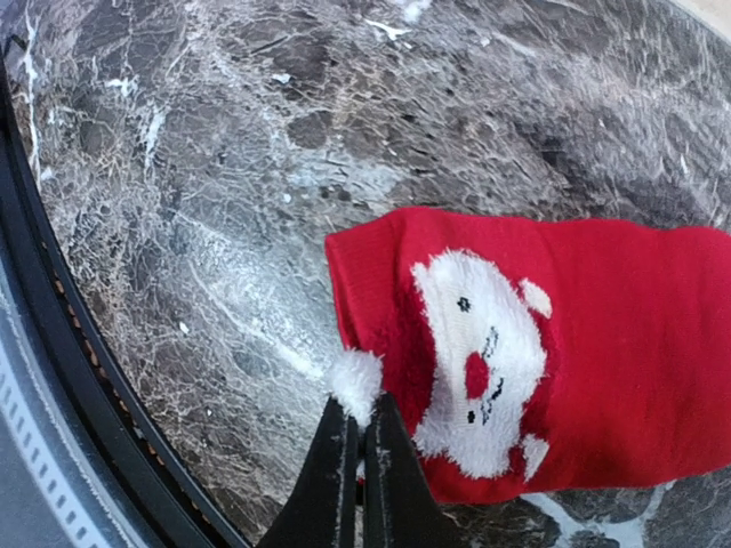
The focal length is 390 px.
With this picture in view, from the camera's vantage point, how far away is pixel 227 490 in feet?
0.432

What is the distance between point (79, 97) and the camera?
17.5cm

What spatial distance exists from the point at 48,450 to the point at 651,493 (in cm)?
28.1

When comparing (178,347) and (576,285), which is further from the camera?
(178,347)

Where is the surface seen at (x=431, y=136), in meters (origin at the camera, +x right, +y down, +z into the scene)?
(0.026, -0.046, 0.123)

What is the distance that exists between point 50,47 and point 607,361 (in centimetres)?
37.1

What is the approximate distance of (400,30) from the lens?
129 millimetres

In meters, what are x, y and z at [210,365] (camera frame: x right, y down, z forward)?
(-0.053, 0.034, 0.137)

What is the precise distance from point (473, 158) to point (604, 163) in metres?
0.046

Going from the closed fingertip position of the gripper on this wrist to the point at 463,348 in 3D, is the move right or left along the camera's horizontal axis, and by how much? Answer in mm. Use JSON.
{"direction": "right", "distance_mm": 26}

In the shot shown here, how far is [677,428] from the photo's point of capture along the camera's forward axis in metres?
0.082

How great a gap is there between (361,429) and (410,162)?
0.285ft

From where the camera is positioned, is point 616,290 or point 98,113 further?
point 98,113

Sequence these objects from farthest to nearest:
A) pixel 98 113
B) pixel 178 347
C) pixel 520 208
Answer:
1. pixel 98 113
2. pixel 178 347
3. pixel 520 208

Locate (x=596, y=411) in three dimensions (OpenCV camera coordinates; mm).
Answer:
(67, 38, 90)

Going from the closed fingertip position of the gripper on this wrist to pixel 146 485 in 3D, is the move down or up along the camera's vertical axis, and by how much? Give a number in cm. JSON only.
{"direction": "down", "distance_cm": 6.5}

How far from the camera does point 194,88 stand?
0.150m

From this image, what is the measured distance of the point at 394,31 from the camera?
0.129 meters

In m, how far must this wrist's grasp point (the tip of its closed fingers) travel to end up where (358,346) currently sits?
0.017

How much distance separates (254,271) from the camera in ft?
0.443

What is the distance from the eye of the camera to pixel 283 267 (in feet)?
0.434

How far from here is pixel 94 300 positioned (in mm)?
156

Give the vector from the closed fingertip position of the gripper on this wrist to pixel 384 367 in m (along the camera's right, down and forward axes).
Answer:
(0.006, -0.008, 0.009)

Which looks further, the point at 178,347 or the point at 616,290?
the point at 178,347

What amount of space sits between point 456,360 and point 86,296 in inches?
6.58

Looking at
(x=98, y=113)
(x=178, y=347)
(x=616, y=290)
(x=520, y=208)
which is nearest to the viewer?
(x=616, y=290)

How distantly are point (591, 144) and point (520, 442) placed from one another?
0.317 ft
